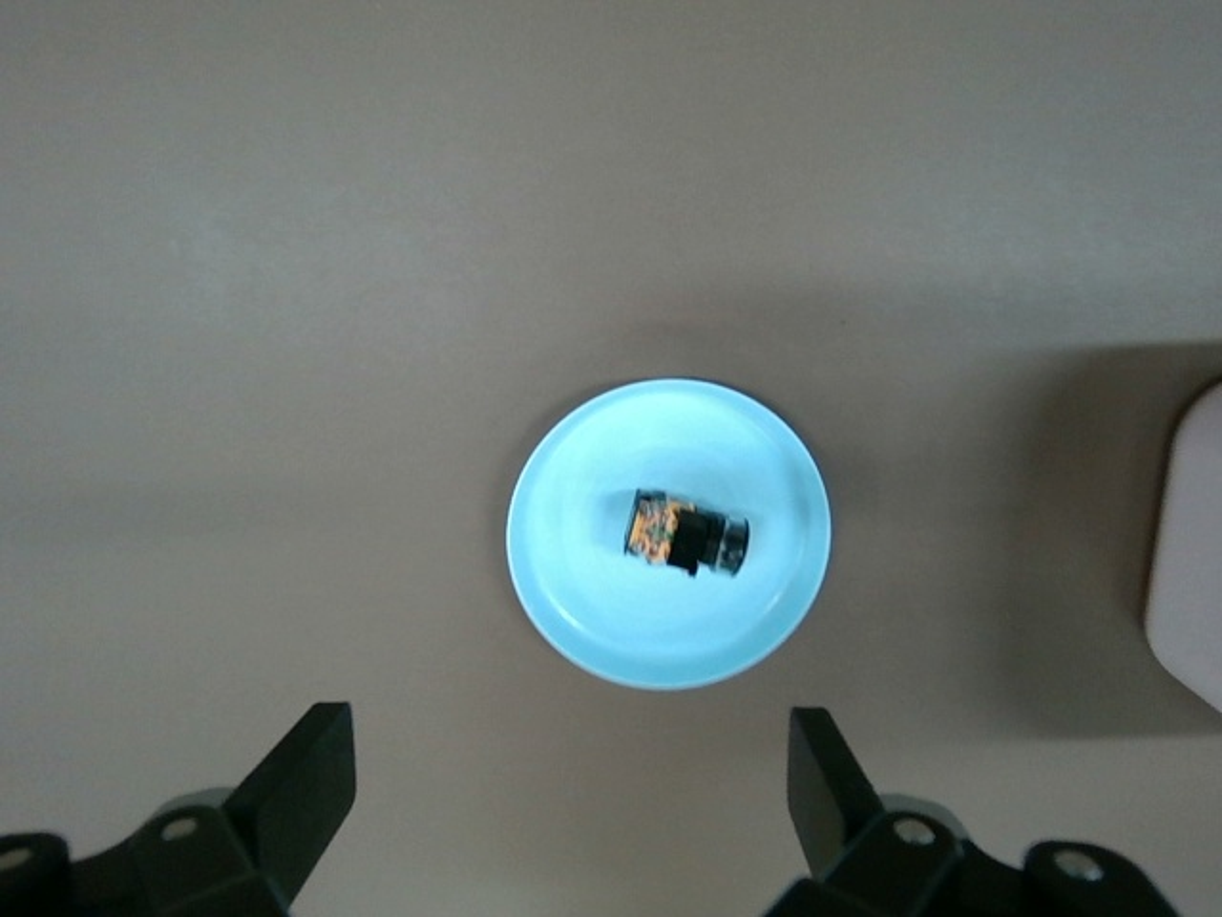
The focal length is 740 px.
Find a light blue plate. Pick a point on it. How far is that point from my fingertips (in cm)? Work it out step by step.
Where the fingertips would meet: at (570, 746), depth ≈ 16.4 cm
Light blue plate: at (642, 625), depth ≈ 45.4 cm
Ahead = object depth - fingertip depth = 45.4 - 16.4 = 29.0 cm
Right of the fingertips ≈ 2.6 cm
Down from the fingertips ≈ 3.5 cm
Straight-line distance = sqrt(ahead^2 + right^2 + down^2) = sqrt(29.0^2 + 2.6^2 + 3.5^2) = 29.3 cm
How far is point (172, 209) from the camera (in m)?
0.391
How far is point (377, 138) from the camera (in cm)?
38.6
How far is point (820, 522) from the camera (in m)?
0.427
